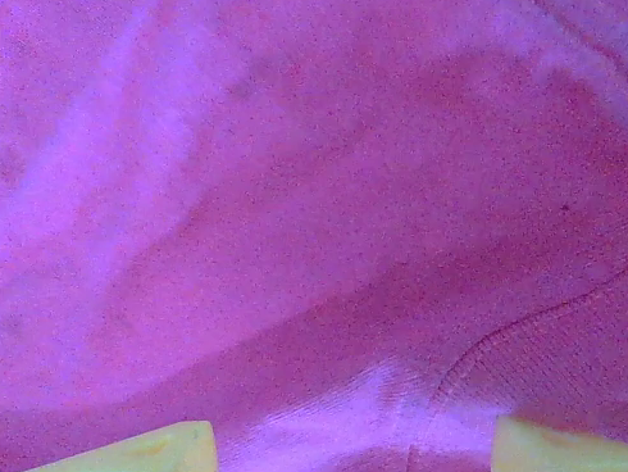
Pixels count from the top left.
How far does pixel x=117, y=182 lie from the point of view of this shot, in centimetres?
Estimated at 14.1 cm.
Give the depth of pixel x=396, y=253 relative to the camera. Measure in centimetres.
About 10.9 cm.
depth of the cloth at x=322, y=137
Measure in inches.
That's 4.5 in.
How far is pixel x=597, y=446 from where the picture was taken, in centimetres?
That's 7.3 cm.
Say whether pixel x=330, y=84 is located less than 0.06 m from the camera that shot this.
no
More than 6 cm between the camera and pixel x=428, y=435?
yes
